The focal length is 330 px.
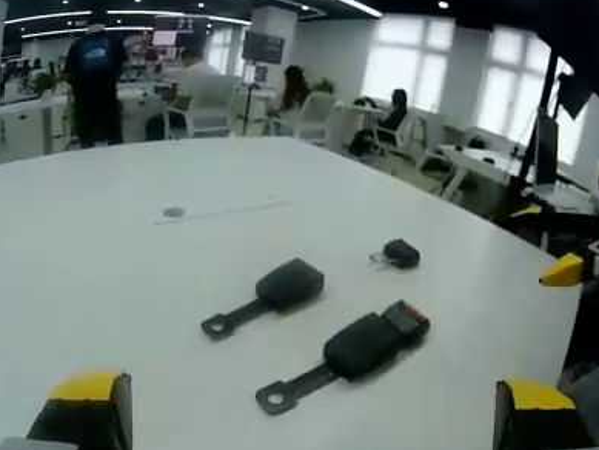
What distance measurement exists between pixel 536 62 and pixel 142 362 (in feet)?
16.054

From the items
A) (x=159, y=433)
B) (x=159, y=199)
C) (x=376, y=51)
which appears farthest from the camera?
(x=376, y=51)

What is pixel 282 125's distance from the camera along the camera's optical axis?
3.158 meters

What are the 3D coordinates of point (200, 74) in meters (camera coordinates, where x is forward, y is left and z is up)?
(2.510, 0.854, 1.292)

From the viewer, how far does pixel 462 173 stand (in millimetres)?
2034

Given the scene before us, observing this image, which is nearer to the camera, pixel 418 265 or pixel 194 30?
pixel 418 265

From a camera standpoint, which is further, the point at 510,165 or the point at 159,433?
the point at 510,165

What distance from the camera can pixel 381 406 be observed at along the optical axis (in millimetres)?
255

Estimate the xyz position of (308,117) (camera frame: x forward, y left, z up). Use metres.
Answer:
(3.064, -0.088, 1.044)

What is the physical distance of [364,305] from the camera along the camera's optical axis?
39.2cm

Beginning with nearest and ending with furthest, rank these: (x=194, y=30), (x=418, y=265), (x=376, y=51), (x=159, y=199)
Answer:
(x=418, y=265), (x=159, y=199), (x=194, y=30), (x=376, y=51)

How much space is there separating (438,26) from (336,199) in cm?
487.3

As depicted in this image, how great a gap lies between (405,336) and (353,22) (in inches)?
242.16

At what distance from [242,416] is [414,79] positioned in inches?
204.46

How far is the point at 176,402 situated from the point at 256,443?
0.074 m

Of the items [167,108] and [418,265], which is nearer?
[418,265]

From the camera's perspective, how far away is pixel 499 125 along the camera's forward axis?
3.653m

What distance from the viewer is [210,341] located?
0.301 meters

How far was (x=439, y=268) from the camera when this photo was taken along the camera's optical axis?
0.506m

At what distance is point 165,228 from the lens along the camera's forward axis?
0.488m

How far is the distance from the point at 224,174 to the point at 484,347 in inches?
26.46

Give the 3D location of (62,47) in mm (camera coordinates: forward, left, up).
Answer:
(4186, 4433, 3301)

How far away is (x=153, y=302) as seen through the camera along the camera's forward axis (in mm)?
334
